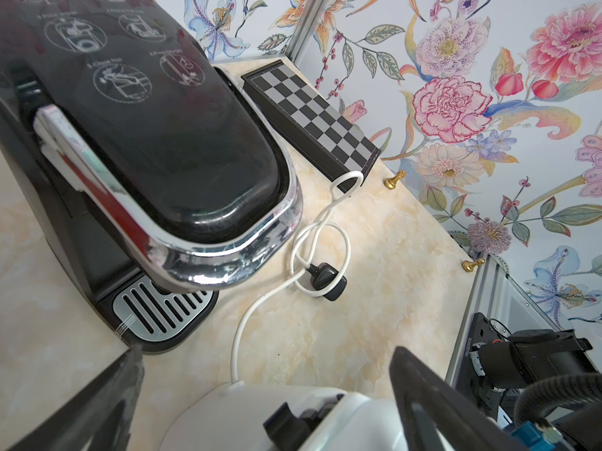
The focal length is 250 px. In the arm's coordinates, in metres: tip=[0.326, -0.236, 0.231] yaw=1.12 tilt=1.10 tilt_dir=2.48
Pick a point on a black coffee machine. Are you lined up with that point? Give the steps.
Black coffee machine: pixel (150, 163)
Going straight down, the gripper lands at: (186, 387)
Offset right in the image ≈ -0.057 m
Offset up in the image ≈ 0.062 m
Image right, in the arm's axes = (cos(yaw), sin(yaw)) = (cos(1.12), sin(1.12)) = (0.436, 0.900)
Image up, in the arm's axes = (-sin(yaw), cos(yaw)) = (-0.900, 0.436)
Move = offset right × image right + offset up × image up = -0.057 × (0.436, 0.900) + 0.062 × (-0.900, 0.436) = (-0.081, -0.024) m
New position = tip + move = (0.326, -0.236) + (-0.081, -0.024) = (0.245, -0.260) m
Length of the move = √((-0.081)² + (-0.024)²) = 0.084 m
Lined up (within 0.02 m)? 0.084 ≥ 0.02, so no
